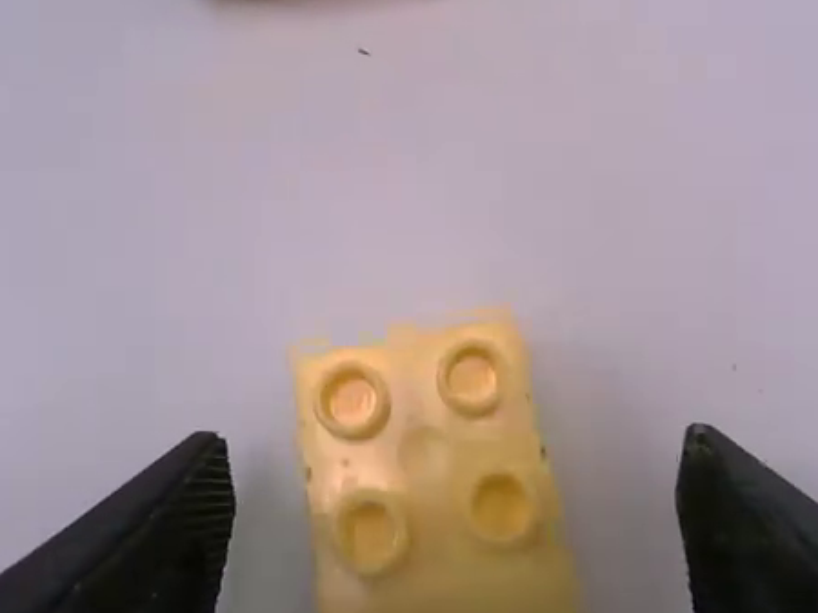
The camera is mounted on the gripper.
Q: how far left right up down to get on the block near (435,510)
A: 0.2 centimeters to the left, 0.1 centimeters down
